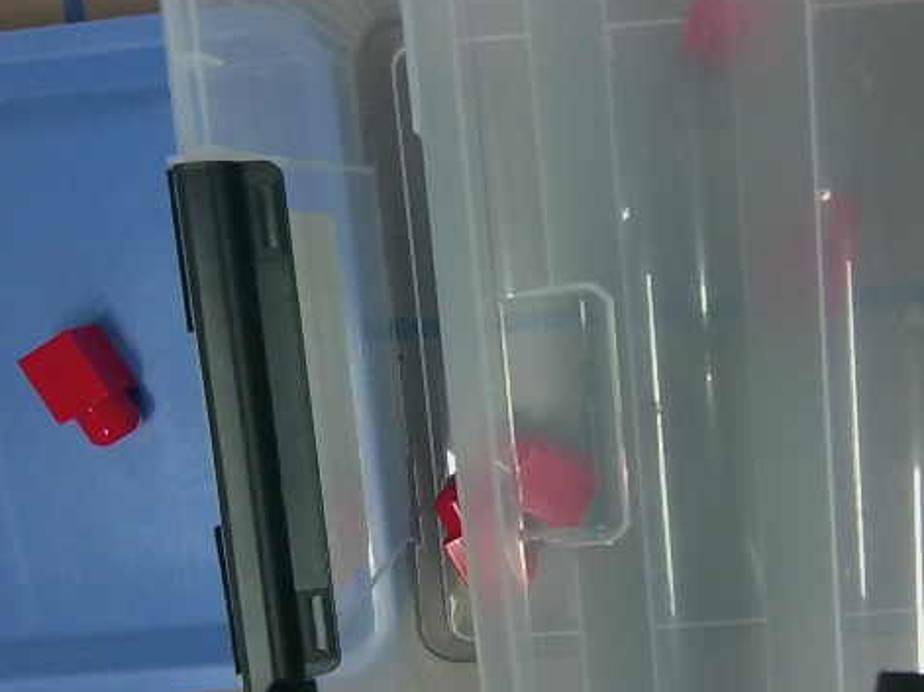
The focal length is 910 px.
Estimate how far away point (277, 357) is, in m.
0.297
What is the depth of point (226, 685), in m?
0.472
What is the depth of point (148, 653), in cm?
47.9
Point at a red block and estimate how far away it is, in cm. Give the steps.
Pixel: (77, 373)
Endpoints: (54, 338), (121, 438)
Span in the image = √((121 - 54)² + (438 - 338)²) = 120 px
True span ≈ 5.7 cm
Depth = focal length · true span / span in the image = 910 · 5.7 / 120 = 43.2 cm
